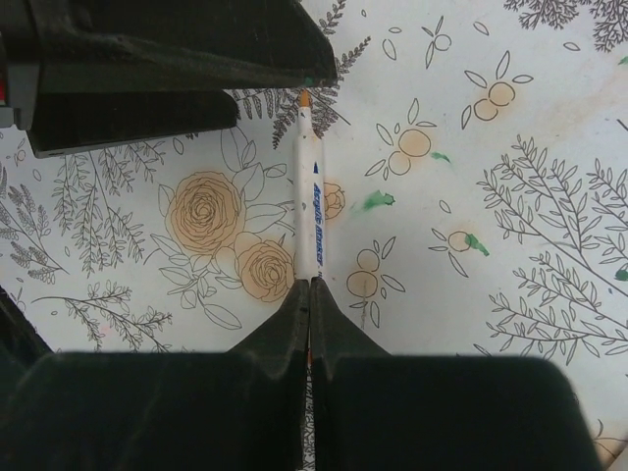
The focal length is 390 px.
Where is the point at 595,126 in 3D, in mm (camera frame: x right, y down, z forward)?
(102, -41, 138)

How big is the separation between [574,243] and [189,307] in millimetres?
162

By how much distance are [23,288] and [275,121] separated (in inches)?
6.61

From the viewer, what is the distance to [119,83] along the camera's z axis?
8.2cm

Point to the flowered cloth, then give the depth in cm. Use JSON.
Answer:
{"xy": [491, 244], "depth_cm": 14.7}

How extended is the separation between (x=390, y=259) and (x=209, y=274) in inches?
3.25

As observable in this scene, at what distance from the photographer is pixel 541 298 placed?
0.141 metres

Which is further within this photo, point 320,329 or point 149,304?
point 149,304

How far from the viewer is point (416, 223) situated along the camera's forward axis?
6.07 inches

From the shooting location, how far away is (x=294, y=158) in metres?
0.169

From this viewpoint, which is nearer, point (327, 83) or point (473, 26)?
point (327, 83)

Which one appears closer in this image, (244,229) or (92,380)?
(92,380)

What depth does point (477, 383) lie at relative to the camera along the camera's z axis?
34 millimetres

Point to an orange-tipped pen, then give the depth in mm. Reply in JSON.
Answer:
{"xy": [307, 206], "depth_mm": 162}

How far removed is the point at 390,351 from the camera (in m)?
0.156

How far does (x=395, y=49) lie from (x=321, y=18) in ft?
0.121

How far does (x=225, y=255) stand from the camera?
0.177m

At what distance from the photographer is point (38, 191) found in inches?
8.20

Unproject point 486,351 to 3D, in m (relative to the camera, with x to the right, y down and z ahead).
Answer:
(0.065, 0.043, 0.146)
